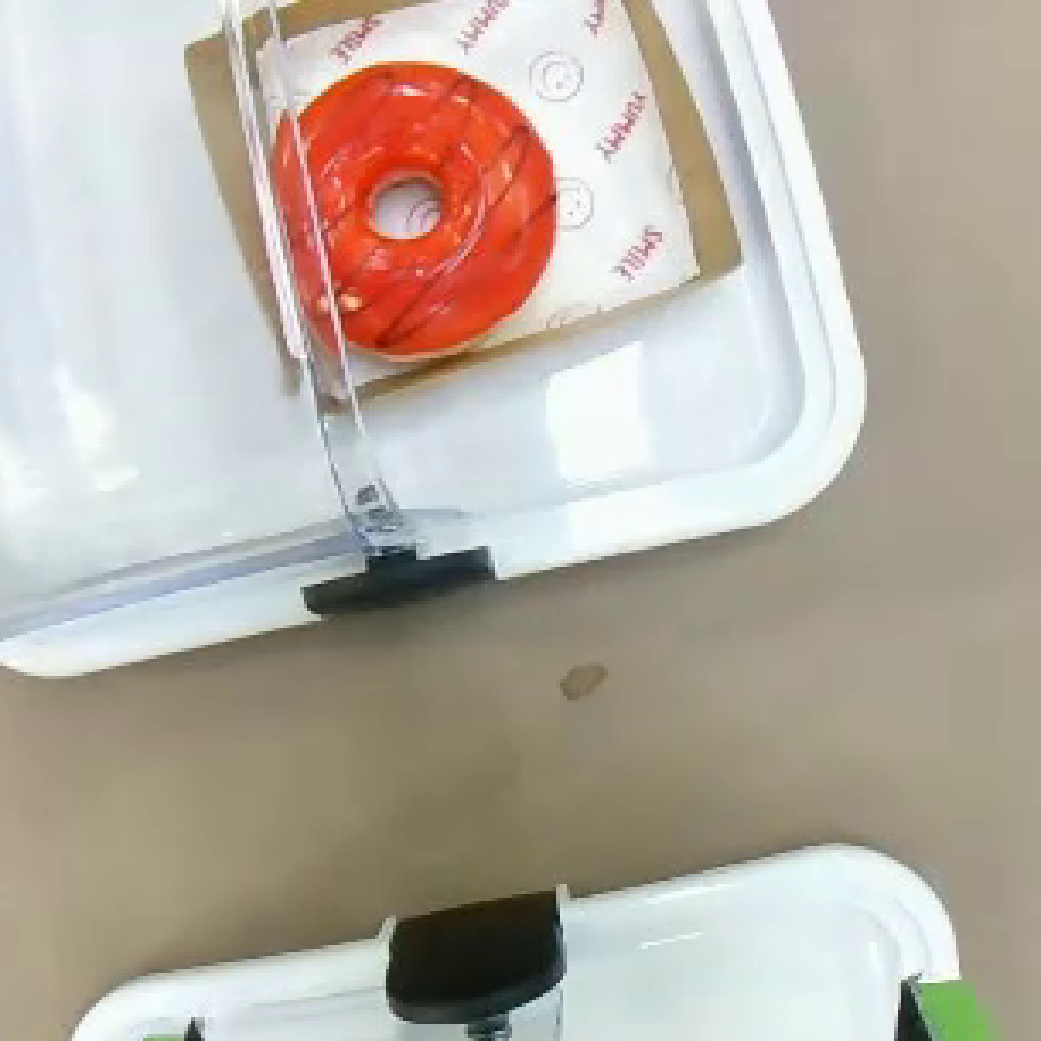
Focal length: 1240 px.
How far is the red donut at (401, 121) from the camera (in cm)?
37.2
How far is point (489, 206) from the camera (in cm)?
35.2
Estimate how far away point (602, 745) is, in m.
0.406
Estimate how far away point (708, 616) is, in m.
0.402
